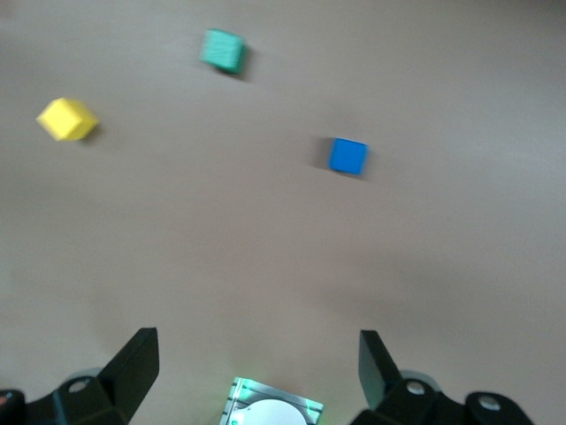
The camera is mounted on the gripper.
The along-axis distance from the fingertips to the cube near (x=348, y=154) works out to 39.3 cm.
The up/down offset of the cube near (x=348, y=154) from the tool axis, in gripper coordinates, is 10.9 cm up.
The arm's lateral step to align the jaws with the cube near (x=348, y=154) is 11.5 cm to the right.
